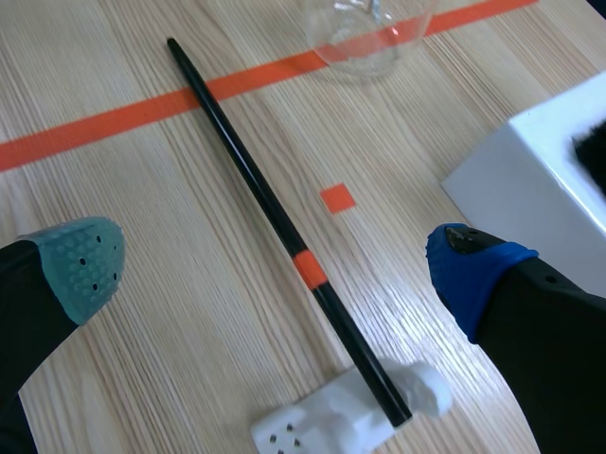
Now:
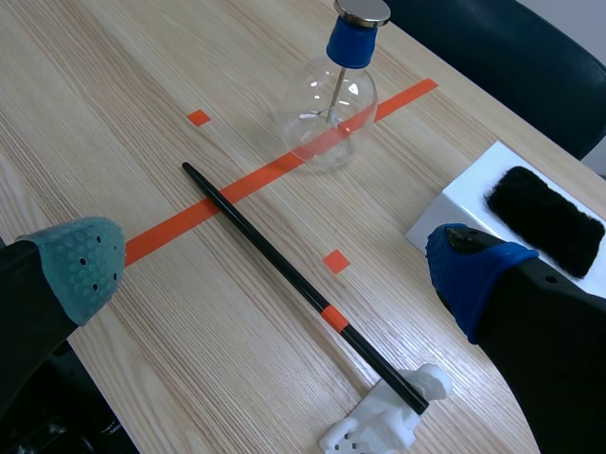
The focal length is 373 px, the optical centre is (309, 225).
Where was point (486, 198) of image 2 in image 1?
[575, 142]
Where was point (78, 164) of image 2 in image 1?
[36, 16]
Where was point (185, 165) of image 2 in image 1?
[171, 41]
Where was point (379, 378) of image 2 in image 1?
[353, 364]
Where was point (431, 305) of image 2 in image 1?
hidden
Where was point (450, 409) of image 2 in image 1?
[445, 423]
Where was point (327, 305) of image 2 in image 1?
[303, 249]
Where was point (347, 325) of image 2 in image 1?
[325, 284]
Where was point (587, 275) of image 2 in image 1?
out of view
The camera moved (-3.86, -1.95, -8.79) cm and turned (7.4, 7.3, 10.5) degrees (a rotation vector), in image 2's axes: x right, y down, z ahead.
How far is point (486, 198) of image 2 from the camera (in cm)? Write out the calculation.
In image 1: (575, 142)
Lens distortion: small
With the camera's turn undone = (575, 142) rotated by (-7.4, -7.3, -10.5) degrees = (491, 157)
Shift in y = 157 − 198 = -41 px
Pixels from centre = 157 − 225 = -68 px
Depth = (focal length × move down − pixels from centre × move ahead) ÷ shift = (373 × (-1.95) − (-68) × (-8.79)) ÷ (-41) = (-727.35 − 597.72) ÷ (-41) = -1325.07 ÷ (-41) = 32.3 cm
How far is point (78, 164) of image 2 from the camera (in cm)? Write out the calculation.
In image 1: (36, 16)
Lens distortion: small
With the camera's turn undone = (36, 16) rotated by (-7.4, -7.3, -10.5) degrees = (-59, 115)
Shift in x = -59 − 78 = -137 px
Pixels from centre = -59 − 309 = -368 px
Depth = (focal length × move right − pixels from centre × move ahead) ÷ shift = (373 × (-3.86) − (-368) × (-8.79)) ÷ (-137) = (-1439.78 − 3234.72) ÷ (-137) = -4674.5 ÷ (-137) = 34.1 cm
